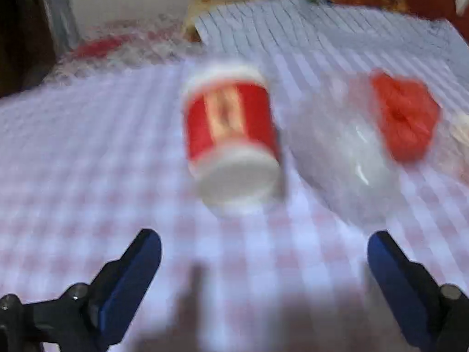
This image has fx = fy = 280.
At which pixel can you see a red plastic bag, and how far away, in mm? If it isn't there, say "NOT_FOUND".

(404,115), 193 mm

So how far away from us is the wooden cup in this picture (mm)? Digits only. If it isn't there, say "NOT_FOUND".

NOT_FOUND

